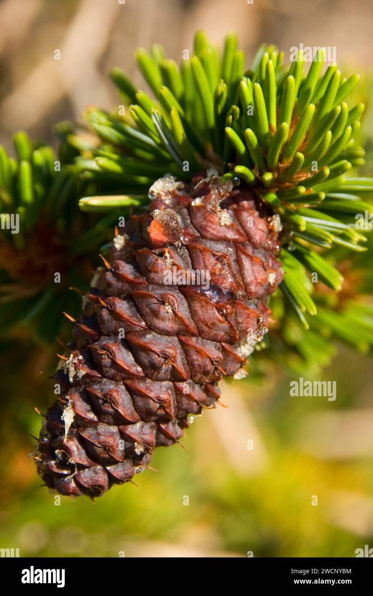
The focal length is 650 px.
Straight-line distance, the pine cone located at <160, 332> to point <64, 468>: 3.3 cm.
The distance from point <27, 228> to point <112, 453> is 6.6 cm.
The distance from the camera to point <64, 468> comes out to 12.9 cm.
